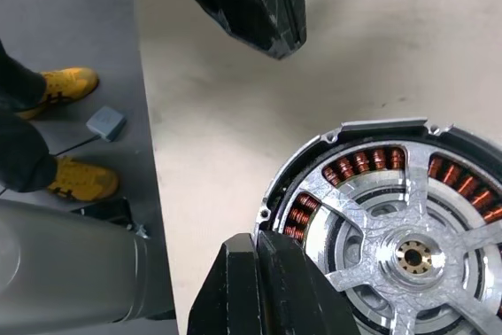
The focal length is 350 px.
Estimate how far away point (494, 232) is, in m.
0.099
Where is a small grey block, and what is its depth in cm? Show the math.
Location: (104, 123)
Edge pixels: (93, 114), (120, 131)
Apparent size = √((120 - 93)² + (131 - 114)²) = 32 px
Actual size ≈ 7.8 cm
Distance from the camera = focal length · actual size / apparent size = 350 · 7.8 / 32 = 85.3 cm
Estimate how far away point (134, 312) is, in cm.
30.5
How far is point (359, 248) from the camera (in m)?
0.104
